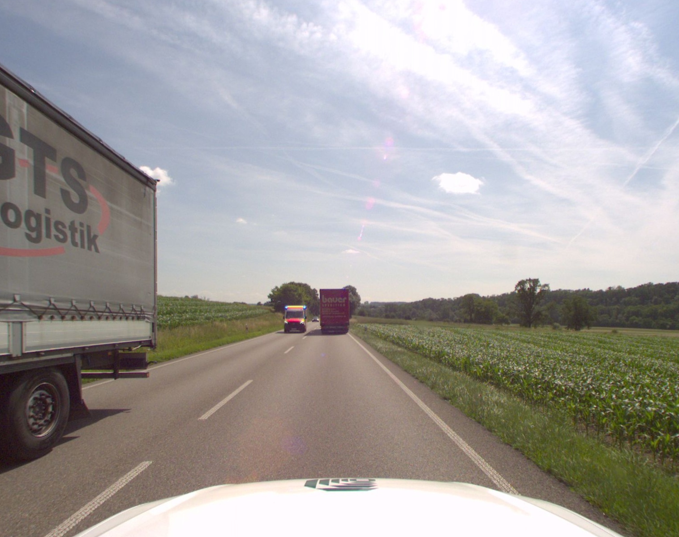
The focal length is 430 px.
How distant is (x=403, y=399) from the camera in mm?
7650

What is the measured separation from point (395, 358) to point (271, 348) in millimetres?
8628

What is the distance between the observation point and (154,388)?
9.28 metres

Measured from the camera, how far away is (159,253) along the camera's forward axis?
8.00 m

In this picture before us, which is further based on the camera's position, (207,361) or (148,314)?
(207,361)

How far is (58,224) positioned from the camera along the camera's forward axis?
510 centimetres

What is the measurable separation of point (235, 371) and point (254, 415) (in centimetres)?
581

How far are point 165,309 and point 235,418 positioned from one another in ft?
9.79

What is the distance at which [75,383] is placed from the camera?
534 centimetres

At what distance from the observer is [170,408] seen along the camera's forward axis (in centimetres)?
726

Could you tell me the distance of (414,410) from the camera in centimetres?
676

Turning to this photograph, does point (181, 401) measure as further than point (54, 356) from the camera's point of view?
Yes

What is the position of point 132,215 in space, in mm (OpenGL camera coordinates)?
(-3327, 814, -7044)

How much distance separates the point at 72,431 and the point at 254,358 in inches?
425

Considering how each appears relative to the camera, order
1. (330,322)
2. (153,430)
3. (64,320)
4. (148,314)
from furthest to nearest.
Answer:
1. (330,322)
2. (148,314)
3. (153,430)
4. (64,320)

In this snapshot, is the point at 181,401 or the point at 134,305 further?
the point at 181,401

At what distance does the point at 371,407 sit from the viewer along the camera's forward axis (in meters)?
7.05

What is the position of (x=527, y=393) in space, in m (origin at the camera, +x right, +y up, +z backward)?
(4.76, -3.13, -10.80)

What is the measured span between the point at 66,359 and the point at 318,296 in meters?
31.8

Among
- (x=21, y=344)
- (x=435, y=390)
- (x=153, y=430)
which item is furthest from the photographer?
(x=435, y=390)

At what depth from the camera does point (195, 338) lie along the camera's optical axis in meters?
25.1

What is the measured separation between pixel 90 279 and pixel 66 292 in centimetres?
49

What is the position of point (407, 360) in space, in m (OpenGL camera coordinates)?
(2.07, -2.79, -13.10)
